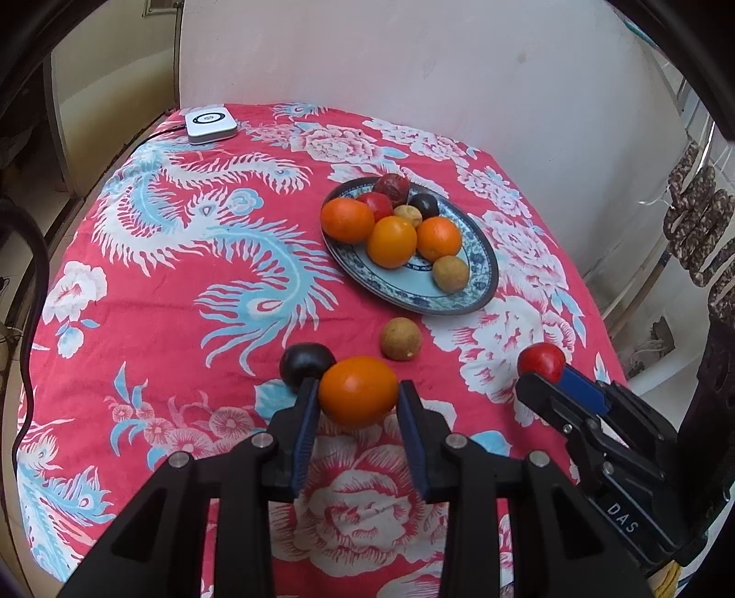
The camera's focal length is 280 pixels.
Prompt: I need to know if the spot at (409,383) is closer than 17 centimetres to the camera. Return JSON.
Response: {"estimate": true}

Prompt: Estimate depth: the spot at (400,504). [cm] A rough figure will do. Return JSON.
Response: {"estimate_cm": 12}

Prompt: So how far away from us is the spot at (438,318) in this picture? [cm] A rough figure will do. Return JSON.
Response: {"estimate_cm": 18}

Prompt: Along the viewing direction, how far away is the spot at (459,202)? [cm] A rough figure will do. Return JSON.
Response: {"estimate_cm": 28}

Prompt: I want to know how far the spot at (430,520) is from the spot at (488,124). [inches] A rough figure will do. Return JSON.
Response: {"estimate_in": 22}

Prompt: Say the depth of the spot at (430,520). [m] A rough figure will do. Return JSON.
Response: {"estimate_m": 0.11}

